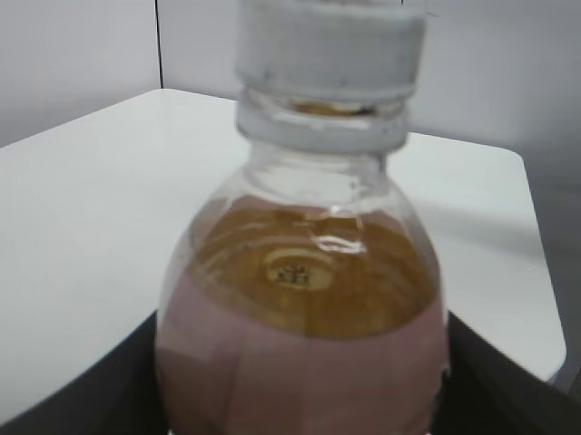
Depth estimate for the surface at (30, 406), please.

22 centimetres

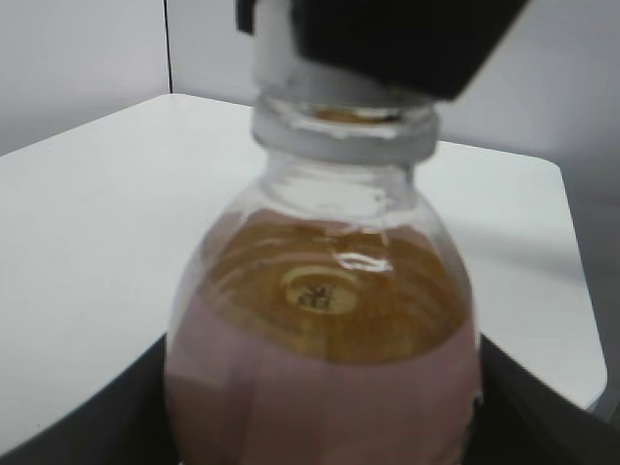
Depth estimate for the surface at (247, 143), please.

56 centimetres

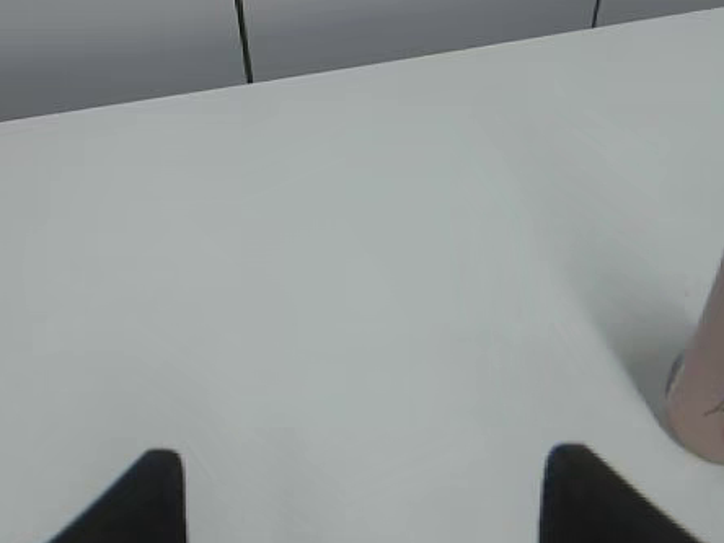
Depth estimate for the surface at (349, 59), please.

80 centimetres

